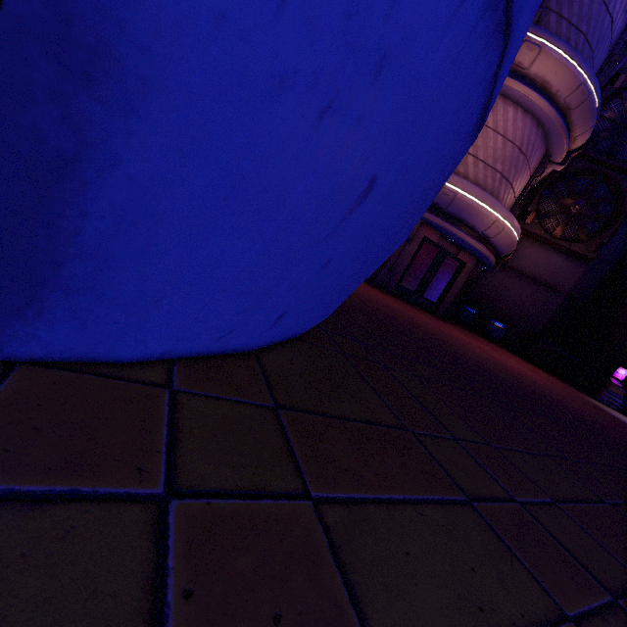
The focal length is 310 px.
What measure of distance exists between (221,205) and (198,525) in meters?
0.80

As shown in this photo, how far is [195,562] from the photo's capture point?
0.68 meters

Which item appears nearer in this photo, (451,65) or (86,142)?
(86,142)

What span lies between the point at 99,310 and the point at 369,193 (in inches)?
38.3

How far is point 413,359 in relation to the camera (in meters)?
3.63

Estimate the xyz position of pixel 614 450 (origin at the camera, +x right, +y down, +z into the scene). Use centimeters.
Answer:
(434, 197, 452)

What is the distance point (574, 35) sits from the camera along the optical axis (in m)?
10.3

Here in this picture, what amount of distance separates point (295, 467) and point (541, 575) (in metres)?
1.05

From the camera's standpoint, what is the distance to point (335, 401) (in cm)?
170

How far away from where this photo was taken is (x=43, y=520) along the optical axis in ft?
2.04

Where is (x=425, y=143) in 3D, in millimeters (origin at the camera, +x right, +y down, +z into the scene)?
(445, -675, 1244)

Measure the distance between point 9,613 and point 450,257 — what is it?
14.3 metres

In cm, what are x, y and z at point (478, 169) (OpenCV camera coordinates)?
(591, -514, 1123)

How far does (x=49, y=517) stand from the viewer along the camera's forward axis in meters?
0.63

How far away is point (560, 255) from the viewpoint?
56.1 feet

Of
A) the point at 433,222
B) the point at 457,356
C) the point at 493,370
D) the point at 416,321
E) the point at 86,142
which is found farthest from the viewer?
the point at 433,222

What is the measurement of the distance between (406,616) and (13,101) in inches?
53.9

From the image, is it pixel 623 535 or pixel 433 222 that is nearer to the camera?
pixel 623 535

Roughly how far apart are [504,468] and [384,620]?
1597 millimetres

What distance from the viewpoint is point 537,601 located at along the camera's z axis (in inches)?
42.0

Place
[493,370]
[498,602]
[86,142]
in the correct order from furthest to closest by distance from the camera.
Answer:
[493,370] > [498,602] > [86,142]

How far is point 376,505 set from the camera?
1.12 meters

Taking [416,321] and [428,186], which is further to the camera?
[416,321]
